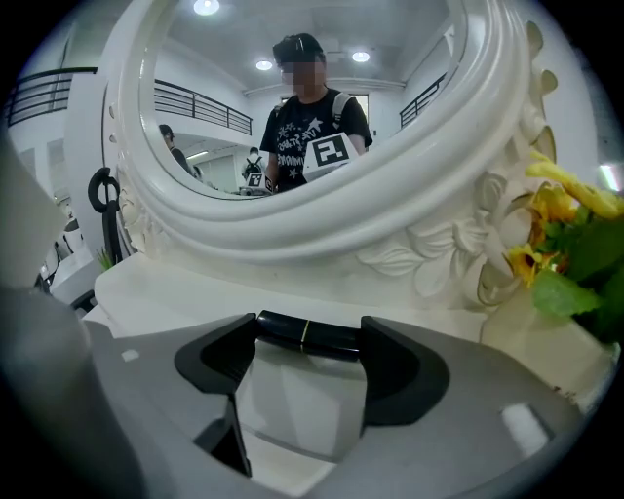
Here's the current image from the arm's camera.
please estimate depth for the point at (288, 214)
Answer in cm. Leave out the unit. 9.1
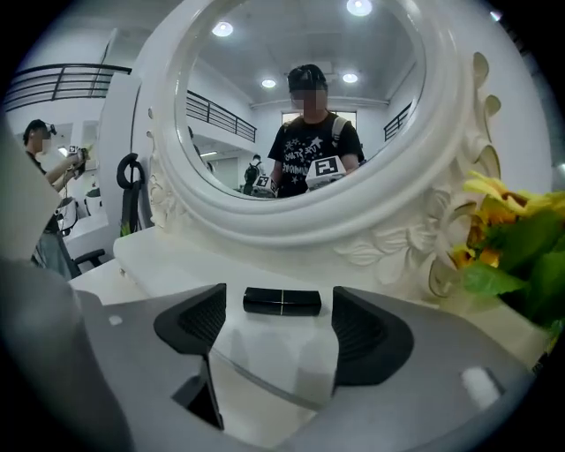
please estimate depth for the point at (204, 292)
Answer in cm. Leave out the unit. 6.6
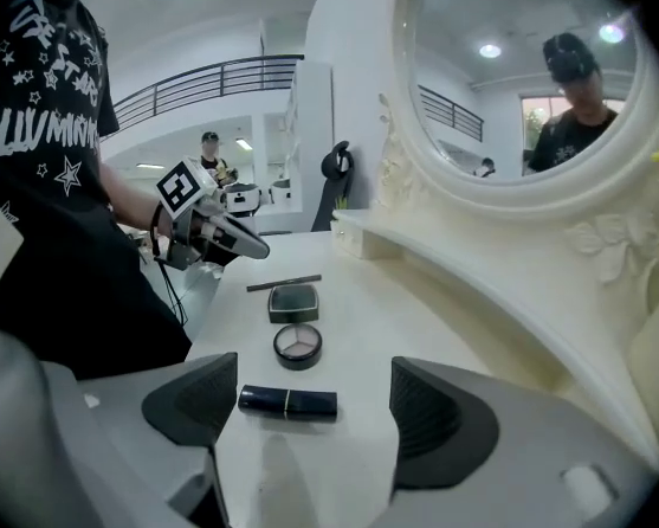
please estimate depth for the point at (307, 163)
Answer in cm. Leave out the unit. 119.6
